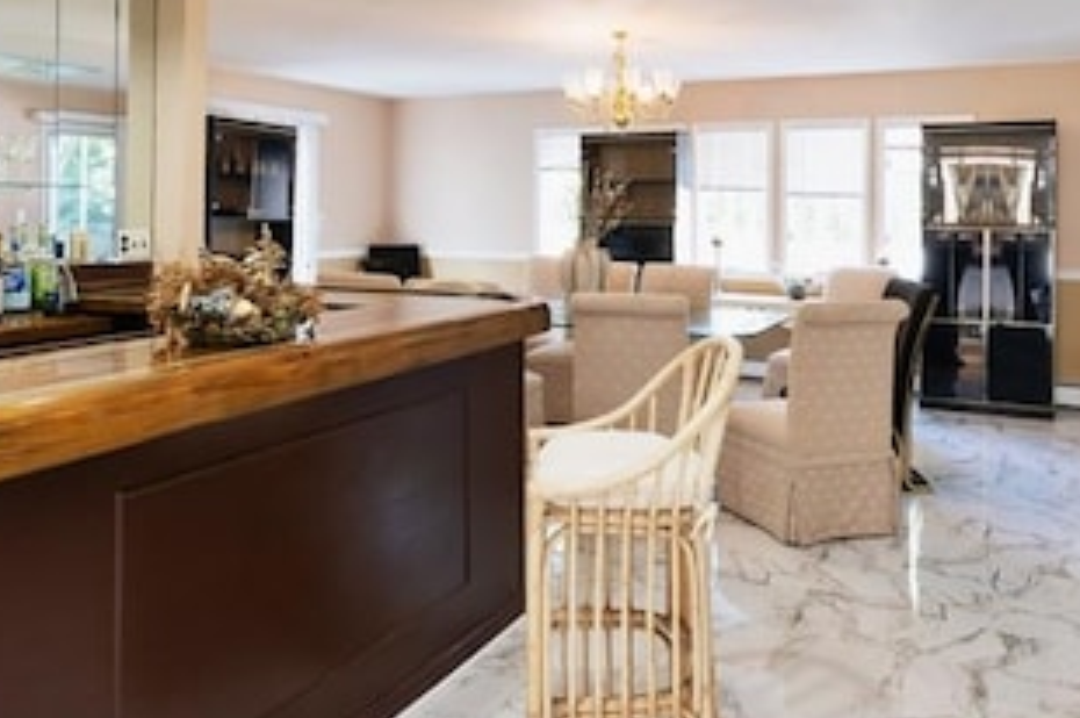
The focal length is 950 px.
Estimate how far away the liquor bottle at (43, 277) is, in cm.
326.6
